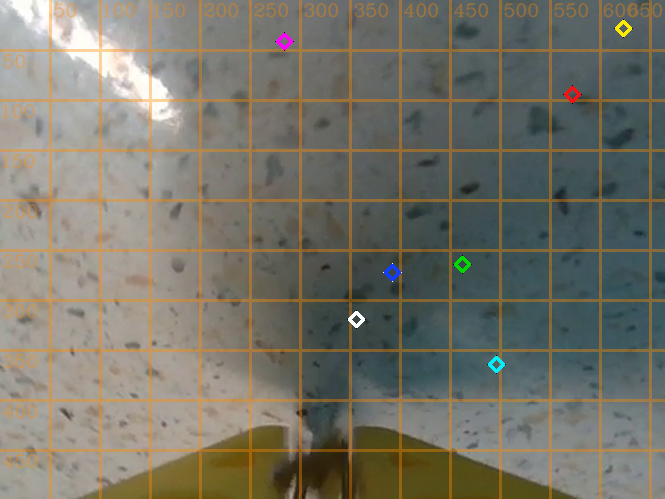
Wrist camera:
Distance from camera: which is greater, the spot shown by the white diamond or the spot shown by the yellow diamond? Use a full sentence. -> Of the spot shown by the white diamond and the spot shown by the yellow diamond, the camera is farther from the spot shown by the white diamond.
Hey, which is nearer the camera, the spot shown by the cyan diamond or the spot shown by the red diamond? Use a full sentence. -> Of the two, the spot shown by the cyan diamond and the spot shown by the red diamond, the one nearest the camera is the spot shown by the red diamond.
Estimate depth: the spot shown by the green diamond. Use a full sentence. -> The spot shown by the green diamond sits 87 mm from the camera.
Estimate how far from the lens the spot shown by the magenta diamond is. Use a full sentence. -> The picture puts the spot shown by the magenta diamond at a depth of 68 mm.
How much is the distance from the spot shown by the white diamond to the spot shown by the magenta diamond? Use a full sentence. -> distance from the spot shown by the white diamond to the spot shown by the magenta diamond is roughly 43 mm
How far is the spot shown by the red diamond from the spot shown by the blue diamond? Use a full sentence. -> A string stretched from the spot shown by the red diamond to the spot shown by the blue diamond would measure 33 mm.
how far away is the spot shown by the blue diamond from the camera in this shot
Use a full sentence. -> The camera depth at the spot shown by the blue diamond is 88 mm.
